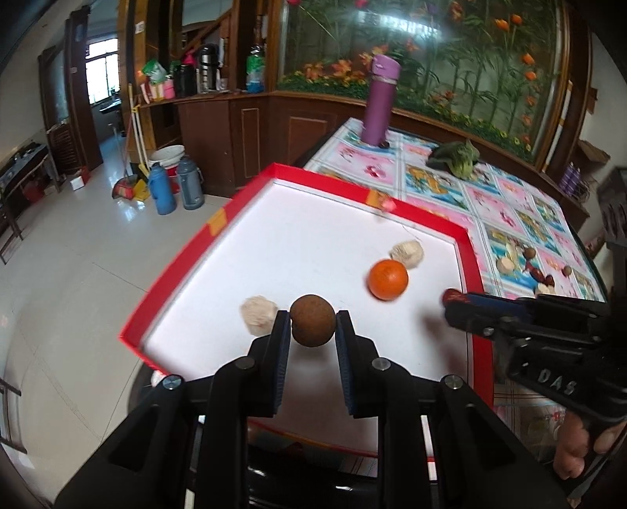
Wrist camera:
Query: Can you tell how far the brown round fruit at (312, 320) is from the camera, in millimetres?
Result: 110 millimetres.
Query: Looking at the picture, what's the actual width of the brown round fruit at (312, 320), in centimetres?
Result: 2 centimetres.
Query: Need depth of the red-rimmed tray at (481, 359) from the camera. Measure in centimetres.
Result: 14 centimetres.
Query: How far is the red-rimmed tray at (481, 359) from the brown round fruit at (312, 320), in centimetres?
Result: 15 centimetres.
